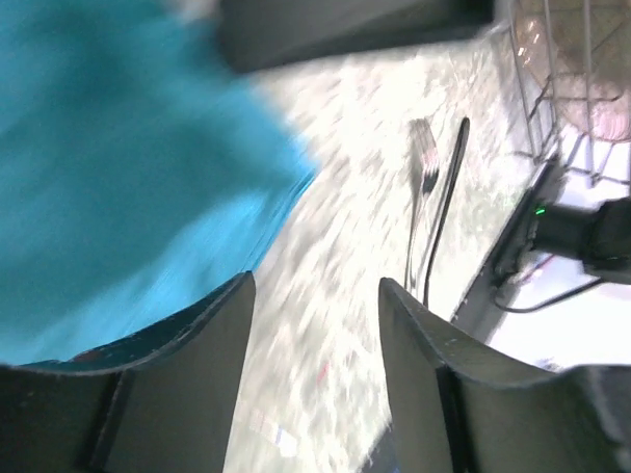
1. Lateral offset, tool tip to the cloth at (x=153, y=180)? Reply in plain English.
Probably 2.5 inches left.
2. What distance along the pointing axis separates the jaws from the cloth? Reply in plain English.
The cloth is 1.4 inches ahead.
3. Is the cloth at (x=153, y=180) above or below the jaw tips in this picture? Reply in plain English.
In the picture, the cloth at (x=153, y=180) is above the jaw tips.
